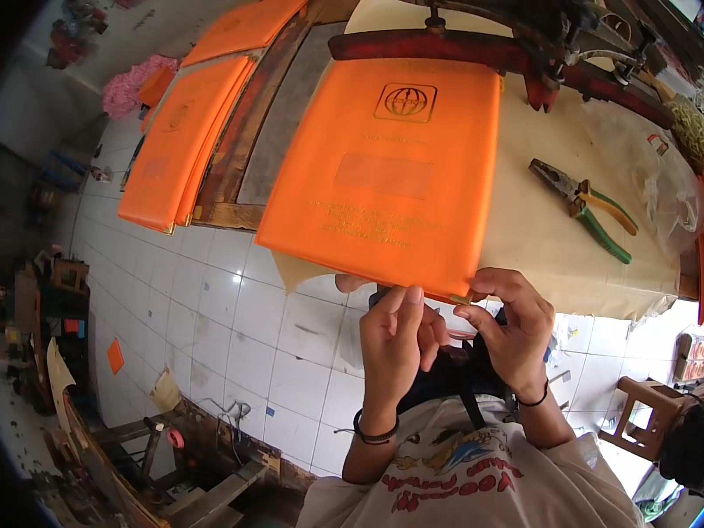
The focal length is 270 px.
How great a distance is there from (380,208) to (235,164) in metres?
0.246

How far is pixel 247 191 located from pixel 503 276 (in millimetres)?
323

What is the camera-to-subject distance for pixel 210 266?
137.3 centimetres

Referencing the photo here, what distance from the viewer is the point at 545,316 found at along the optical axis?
18.2 centimetres

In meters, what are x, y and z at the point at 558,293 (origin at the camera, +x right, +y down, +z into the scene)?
(0.238, 0.036, 0.246)

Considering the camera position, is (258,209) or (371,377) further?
(258,209)

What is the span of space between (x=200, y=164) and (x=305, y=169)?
0.195 meters

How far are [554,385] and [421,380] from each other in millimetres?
885

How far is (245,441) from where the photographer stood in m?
1.158

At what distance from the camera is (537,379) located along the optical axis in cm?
20.8

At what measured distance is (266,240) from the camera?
30.1cm

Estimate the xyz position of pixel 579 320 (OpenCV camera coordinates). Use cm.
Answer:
(100.9, 26.4, 87.4)

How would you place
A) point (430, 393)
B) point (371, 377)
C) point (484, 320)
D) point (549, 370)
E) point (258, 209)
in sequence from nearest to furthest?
point (484, 320)
point (371, 377)
point (258, 209)
point (430, 393)
point (549, 370)

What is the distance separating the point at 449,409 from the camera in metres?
0.392

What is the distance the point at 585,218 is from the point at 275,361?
129.3 centimetres

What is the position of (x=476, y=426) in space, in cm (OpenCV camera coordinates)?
(19.0, 25.7, 33.3)

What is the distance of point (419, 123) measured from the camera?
0.863 ft

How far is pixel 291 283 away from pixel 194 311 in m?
0.685

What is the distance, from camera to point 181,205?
0.340 meters

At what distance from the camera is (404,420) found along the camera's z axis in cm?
41.9

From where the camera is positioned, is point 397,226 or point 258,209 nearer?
point 397,226

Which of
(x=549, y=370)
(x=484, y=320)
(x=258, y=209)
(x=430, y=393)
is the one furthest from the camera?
(x=549, y=370)

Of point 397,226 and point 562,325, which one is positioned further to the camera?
point 562,325
